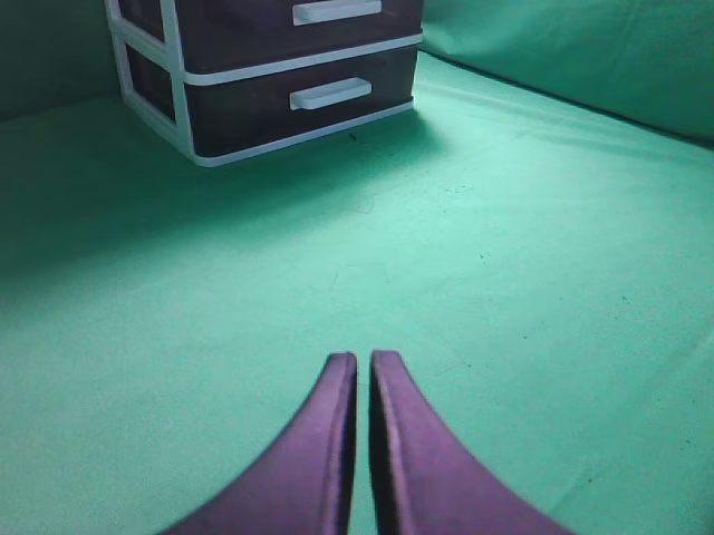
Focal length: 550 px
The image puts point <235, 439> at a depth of 34.2 centimetres.
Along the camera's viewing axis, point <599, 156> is 69.6 centimetres out.
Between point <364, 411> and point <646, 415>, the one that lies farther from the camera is point <646, 415>.
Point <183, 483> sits 31.8 centimetres from the camera.
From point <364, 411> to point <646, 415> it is 34.4 centimetres.
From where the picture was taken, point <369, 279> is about 47.4 centimetres away.
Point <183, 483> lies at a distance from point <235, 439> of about 3.8 centimetres.
